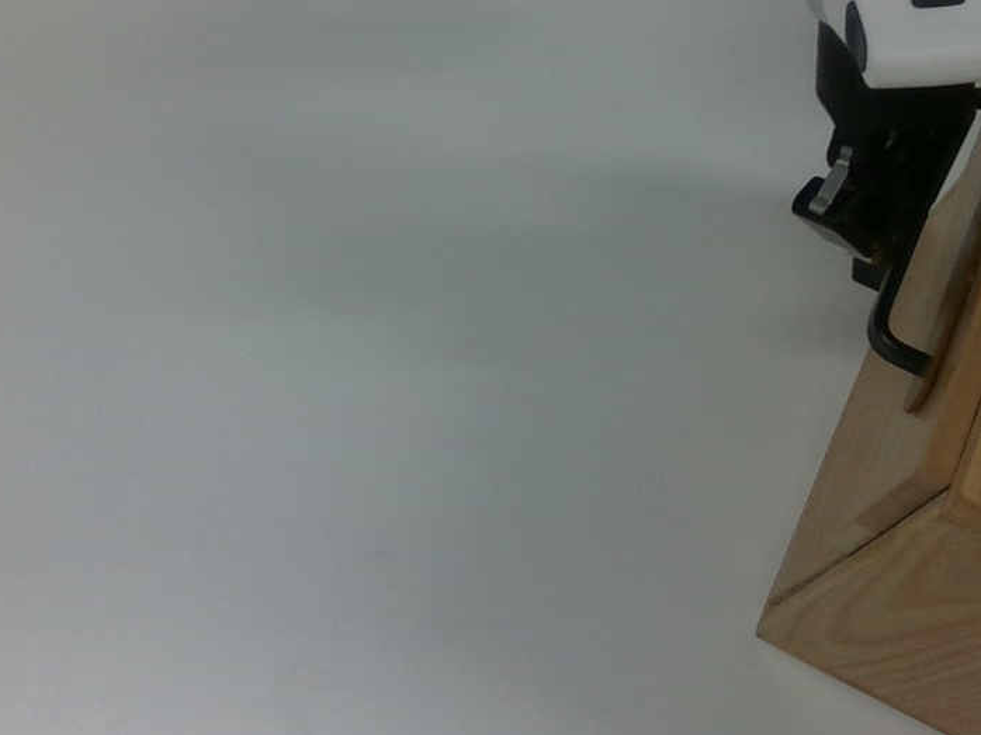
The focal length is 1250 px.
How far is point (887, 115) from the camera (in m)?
0.602
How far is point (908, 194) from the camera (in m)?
0.652
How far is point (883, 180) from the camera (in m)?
0.640
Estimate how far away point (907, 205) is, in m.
0.659
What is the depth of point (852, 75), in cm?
59.9
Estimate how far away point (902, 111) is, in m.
0.598
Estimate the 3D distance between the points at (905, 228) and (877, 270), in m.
0.028
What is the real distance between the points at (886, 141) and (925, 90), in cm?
4.2
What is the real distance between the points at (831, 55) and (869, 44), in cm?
7.6
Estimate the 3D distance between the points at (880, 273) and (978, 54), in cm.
19.9
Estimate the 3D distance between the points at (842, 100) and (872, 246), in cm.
9.1
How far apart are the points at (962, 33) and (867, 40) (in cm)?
3.7
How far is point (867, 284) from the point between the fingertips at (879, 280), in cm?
1.5
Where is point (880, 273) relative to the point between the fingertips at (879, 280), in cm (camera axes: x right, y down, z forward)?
-0.6, -0.4, -1.9
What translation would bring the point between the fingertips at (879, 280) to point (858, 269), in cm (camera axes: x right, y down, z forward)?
-1.6, -0.7, -1.3
